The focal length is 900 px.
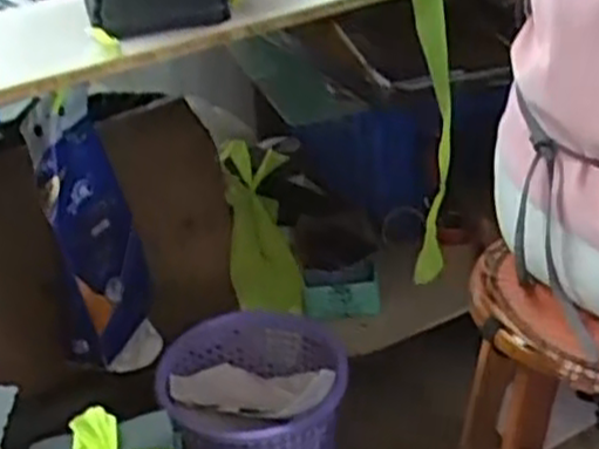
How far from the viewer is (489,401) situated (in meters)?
1.281

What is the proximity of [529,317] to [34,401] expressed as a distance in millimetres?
920

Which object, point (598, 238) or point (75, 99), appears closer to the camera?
point (598, 238)

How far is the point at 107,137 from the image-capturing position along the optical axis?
1.550m

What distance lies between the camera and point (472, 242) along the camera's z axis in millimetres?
1659

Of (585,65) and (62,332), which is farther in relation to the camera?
(62,332)

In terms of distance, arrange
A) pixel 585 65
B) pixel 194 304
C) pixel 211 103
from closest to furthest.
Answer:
1. pixel 585 65
2. pixel 194 304
3. pixel 211 103

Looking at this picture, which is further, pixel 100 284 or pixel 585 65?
pixel 100 284

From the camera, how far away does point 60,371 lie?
1.472 meters

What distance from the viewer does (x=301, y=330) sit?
4.847 ft

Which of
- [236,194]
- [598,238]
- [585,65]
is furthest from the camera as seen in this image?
[236,194]

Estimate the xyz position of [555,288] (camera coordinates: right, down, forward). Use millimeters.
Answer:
(258, 65, 908)

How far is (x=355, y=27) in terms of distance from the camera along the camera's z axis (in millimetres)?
1780

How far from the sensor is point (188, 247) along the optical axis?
177.5cm

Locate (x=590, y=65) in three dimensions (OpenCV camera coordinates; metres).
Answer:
(0.221, -0.121, 0.687)

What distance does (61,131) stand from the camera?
1.368 metres

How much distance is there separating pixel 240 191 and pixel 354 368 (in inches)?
22.55

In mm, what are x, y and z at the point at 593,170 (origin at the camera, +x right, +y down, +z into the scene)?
(265, -48, 813)

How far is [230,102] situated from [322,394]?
171.3cm

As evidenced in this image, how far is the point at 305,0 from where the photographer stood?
4.437 ft

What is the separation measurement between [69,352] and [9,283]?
0.484 feet

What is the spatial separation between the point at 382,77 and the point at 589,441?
2.565 ft

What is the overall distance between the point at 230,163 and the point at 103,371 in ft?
2.563
